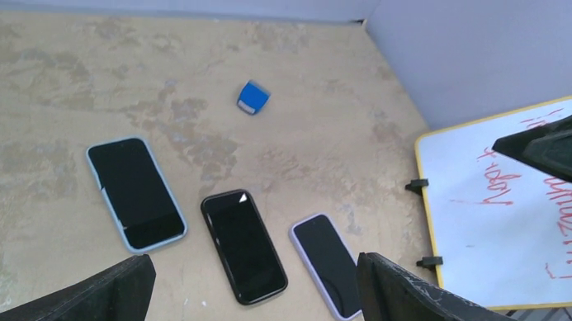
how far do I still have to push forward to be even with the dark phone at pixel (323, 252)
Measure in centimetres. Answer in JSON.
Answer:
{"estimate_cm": 21.3}
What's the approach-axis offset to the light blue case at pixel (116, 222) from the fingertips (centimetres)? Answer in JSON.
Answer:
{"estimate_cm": 17.7}
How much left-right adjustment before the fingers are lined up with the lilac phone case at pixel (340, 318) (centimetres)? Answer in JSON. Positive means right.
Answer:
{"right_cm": 9.8}
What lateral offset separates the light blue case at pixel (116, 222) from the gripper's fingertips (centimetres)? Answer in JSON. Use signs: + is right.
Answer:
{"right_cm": -17.4}
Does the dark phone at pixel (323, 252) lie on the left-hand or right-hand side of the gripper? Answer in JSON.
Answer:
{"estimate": "right"}
